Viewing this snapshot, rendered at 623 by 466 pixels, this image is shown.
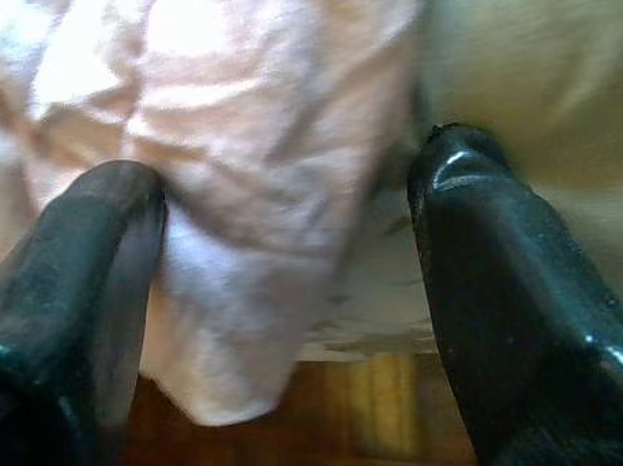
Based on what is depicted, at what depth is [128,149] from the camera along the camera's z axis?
9.1 centimetres

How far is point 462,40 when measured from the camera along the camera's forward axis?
0.279 feet

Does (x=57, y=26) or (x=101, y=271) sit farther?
(x=57, y=26)

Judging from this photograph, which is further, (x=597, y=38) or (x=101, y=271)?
(x=597, y=38)

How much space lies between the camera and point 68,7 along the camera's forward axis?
88mm

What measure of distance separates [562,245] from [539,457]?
0.025m

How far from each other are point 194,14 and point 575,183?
0.229 ft

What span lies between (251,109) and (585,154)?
0.056m

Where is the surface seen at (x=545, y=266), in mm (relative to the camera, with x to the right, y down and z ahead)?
(27, 4, 64)

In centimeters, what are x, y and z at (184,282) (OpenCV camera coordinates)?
(-2.3, 0.9, 9.8)

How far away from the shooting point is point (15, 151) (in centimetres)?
10.1

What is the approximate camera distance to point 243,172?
0.085m

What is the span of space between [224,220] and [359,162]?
0.081 ft

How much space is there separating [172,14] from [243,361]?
6.4cm

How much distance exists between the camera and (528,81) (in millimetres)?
87

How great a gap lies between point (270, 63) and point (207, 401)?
7.0 cm

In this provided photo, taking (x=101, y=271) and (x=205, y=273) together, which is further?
(x=205, y=273)

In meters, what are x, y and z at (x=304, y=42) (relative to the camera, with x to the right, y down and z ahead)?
(-0.001, -0.027, 0.078)

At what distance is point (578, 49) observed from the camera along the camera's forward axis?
0.084 metres

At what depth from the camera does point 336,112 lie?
83 millimetres

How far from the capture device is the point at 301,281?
10.0 centimetres
